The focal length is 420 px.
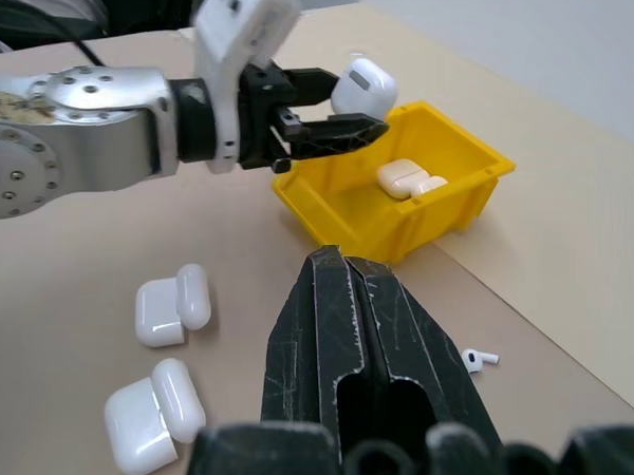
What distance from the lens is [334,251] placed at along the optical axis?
0.09 m

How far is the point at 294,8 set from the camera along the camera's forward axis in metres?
0.22

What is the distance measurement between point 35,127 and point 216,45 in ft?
0.33

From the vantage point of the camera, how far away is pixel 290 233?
360mm

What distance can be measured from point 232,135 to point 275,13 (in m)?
0.07

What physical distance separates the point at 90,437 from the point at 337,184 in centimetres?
28.3

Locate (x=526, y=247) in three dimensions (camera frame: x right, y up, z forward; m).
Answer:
(0.199, -0.009, 0.399)

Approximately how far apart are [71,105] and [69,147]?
0.068 feet

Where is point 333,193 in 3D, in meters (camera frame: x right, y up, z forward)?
(0.015, 0.043, 0.407)

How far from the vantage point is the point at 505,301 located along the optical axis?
349 millimetres

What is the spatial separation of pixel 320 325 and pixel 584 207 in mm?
493

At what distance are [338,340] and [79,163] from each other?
0.20 m

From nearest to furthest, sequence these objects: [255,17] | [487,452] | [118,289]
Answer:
[487,452] < [255,17] < [118,289]

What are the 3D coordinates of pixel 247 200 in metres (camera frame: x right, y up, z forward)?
(-0.064, 0.034, 0.381)

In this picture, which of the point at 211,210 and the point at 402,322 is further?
the point at 211,210

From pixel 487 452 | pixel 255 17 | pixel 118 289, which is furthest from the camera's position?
pixel 118 289

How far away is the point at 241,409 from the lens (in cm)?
25.7

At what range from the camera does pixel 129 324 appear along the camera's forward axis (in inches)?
11.13

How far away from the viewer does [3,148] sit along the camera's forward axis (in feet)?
0.62

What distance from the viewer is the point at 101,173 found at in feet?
0.74

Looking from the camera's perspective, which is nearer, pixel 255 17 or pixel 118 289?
pixel 255 17

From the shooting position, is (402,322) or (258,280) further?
(258,280)

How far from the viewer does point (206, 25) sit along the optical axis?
0.23 m
